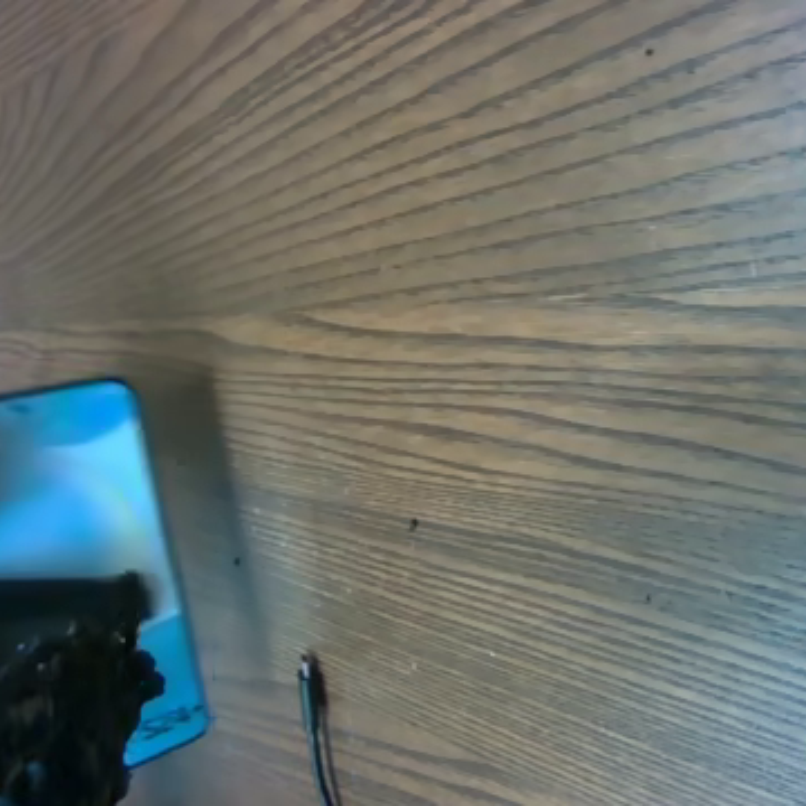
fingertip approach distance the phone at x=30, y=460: 150 millimeters
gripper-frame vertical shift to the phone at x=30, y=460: 55 millimeters down
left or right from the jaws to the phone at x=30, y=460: left
